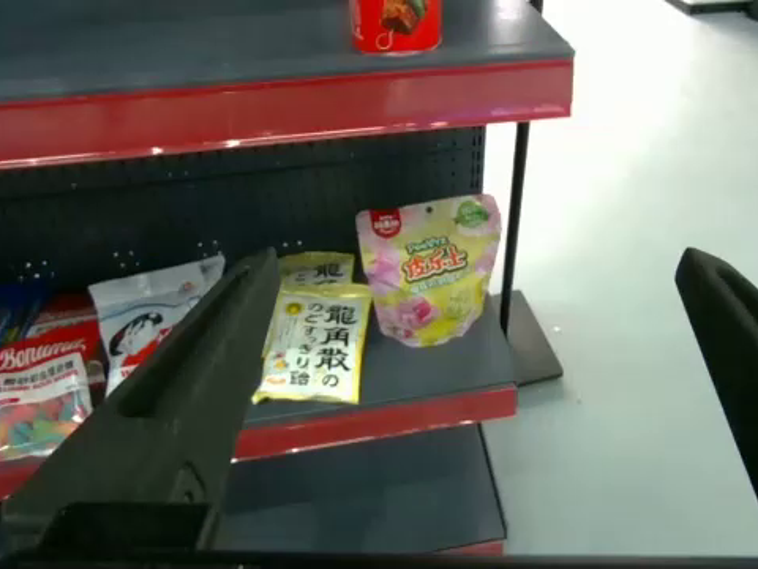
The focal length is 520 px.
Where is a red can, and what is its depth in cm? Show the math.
Location: (408, 30)
Edges: (352, 26), (441, 26)
Size in pixels = 441 − 352 = 89 px
Real size ≈ 6.1 cm
Depth = focal length × real size / size in pixels = 520 × 6.1 / 89 = 35.6 cm
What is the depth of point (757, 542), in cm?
109.7
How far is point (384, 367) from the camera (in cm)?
70.3
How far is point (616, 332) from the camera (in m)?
1.455
